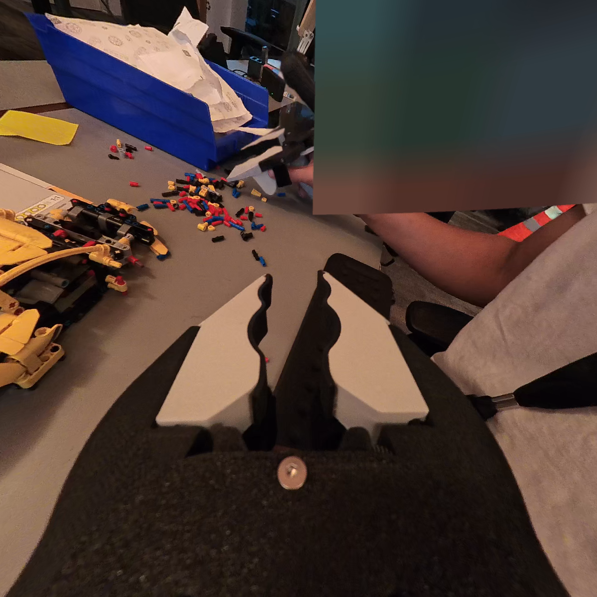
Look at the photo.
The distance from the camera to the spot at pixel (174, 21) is 40.9 inches.
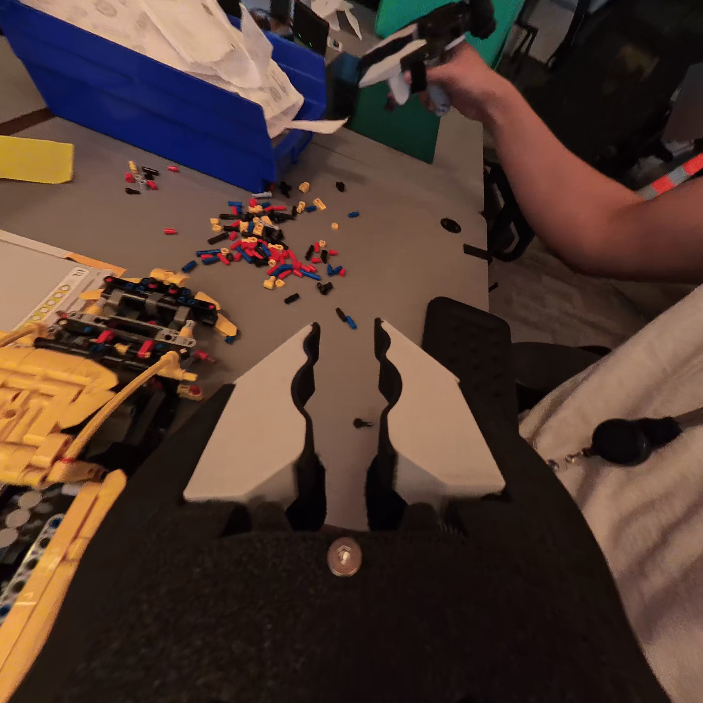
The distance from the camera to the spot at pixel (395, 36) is 17.4 inches.
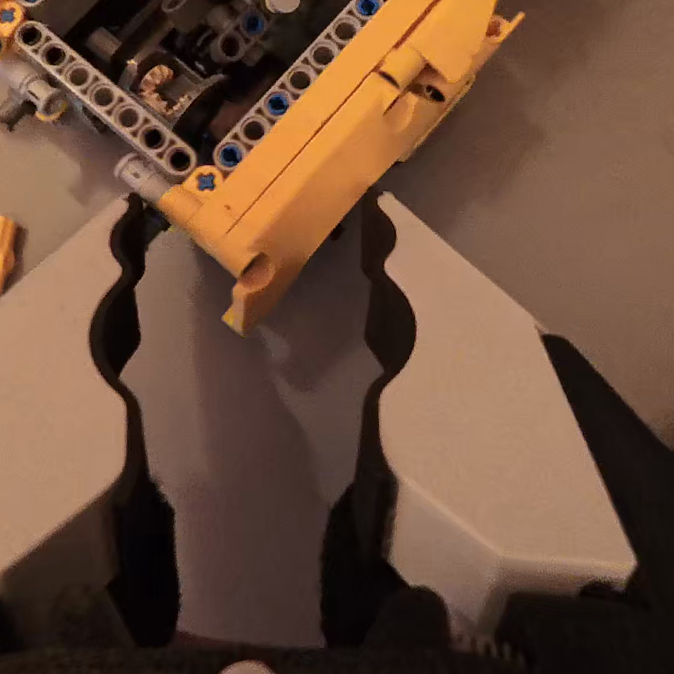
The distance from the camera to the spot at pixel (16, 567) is 2.5 inches.
